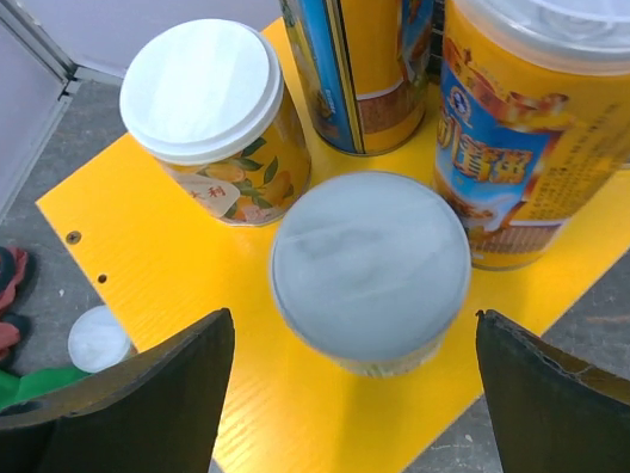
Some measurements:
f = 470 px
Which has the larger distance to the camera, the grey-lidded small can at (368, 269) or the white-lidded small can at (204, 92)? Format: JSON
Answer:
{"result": "white-lidded small can"}
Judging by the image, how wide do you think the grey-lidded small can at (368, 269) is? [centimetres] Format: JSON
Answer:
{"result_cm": 6.7}
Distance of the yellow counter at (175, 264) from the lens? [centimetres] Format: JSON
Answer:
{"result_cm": 23.8}
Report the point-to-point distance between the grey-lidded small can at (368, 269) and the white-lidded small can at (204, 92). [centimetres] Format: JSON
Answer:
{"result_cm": 9.6}
